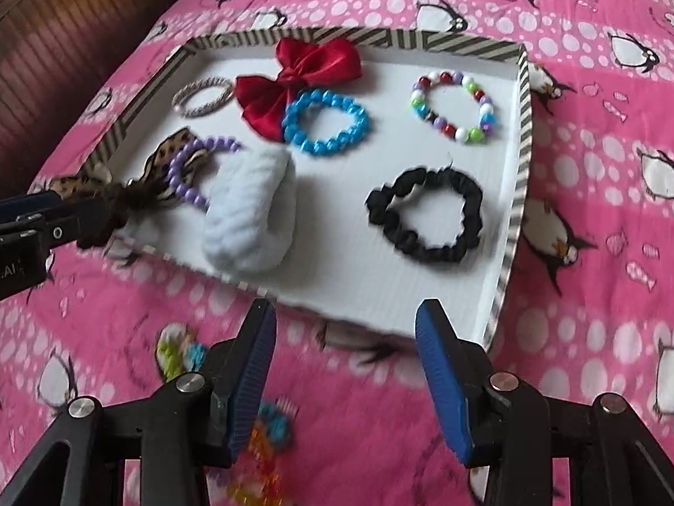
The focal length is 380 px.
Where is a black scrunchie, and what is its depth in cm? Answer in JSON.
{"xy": [382, 214], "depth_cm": 21.3}
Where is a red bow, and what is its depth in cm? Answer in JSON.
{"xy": [306, 64], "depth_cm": 29.5}
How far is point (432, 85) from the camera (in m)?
0.280
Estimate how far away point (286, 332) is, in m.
0.200
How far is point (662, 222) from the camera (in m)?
0.181
